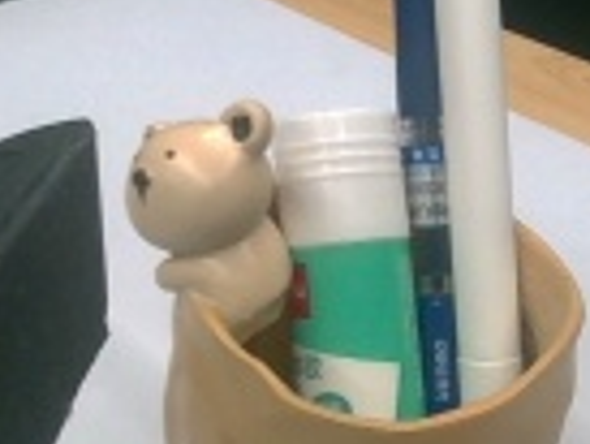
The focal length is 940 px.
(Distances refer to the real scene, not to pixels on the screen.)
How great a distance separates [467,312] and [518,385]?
0.03 meters

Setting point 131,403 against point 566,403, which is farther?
point 131,403

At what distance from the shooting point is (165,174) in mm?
163

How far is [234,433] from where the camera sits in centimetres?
16.5

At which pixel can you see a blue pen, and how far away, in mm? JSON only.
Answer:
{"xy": [415, 165], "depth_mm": 188}

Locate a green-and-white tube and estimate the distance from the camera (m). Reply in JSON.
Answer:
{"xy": [346, 269], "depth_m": 0.177}

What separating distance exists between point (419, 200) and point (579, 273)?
0.13 m

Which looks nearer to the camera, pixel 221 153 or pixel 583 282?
pixel 221 153

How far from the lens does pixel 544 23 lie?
4.841 ft

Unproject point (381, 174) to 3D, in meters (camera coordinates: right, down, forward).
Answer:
(0.017, -0.009, 0.180)

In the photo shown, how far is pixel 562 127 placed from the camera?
15.85 inches

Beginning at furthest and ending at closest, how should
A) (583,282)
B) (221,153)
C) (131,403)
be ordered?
(583,282) > (131,403) > (221,153)

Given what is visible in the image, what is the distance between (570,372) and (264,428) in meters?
0.05

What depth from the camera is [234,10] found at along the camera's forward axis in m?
0.47

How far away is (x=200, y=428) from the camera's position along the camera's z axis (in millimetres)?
178

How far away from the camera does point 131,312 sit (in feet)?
0.94

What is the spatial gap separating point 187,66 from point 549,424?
0.29 metres

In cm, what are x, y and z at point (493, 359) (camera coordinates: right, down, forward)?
(3.7, 2.5, 17.6)

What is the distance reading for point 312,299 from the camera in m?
0.18

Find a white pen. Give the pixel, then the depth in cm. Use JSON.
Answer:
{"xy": [467, 75], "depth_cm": 17.6}
